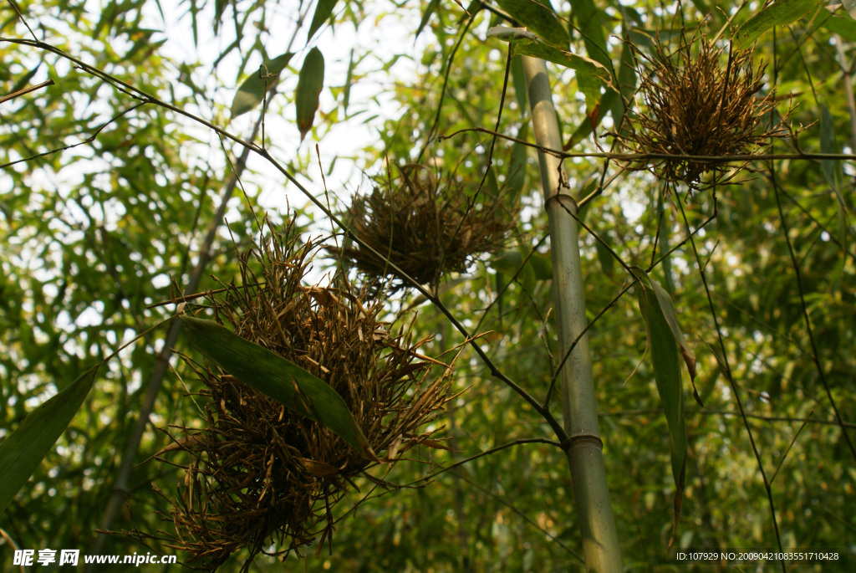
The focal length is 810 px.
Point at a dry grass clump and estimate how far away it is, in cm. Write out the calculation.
Position in the image: (277, 442)
Endpoints: (212, 569), (354, 294)
Size in pixels = √((354 − 212)² + (569 − 294)²) = 309 px
Physical size ≈ 14.7 cm
Depth = focal length × physical size ÷ size in pixels = 810 × 14.7 ÷ 309 = 38.5 cm
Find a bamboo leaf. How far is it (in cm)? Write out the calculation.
Position in the image: (666, 378)
Endpoints: (645, 273), (674, 534)
Size in pixels = √((674 − 645)² + (534 − 273)²) = 263 px
Physical size ≈ 13.7 cm
Depth = focal length × physical size ÷ size in pixels = 810 × 13.7 ÷ 263 = 42.2 cm
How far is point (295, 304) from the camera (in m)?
0.390
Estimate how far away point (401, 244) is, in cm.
53.1
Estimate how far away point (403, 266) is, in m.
0.533
